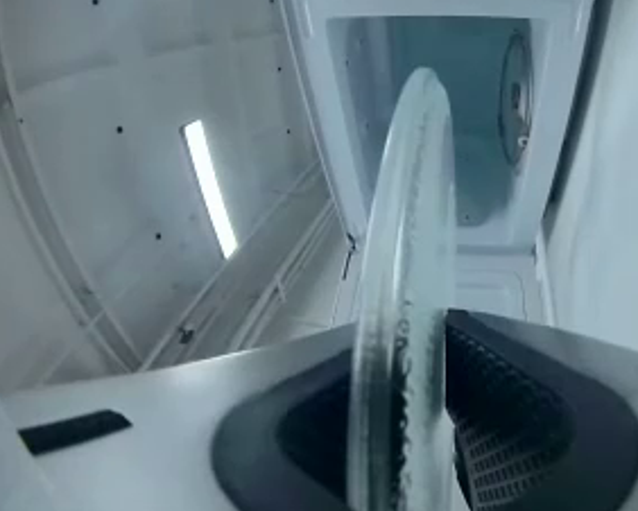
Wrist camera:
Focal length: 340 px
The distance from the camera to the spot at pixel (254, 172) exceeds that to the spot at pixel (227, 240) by 1.19 m.
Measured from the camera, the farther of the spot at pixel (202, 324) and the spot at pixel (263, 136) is the spot at pixel (263, 136).
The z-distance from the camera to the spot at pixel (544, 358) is 0.07 m.
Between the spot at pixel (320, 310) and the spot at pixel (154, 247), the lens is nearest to the spot at pixel (154, 247).
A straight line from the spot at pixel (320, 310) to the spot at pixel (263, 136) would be 2.32 m long.
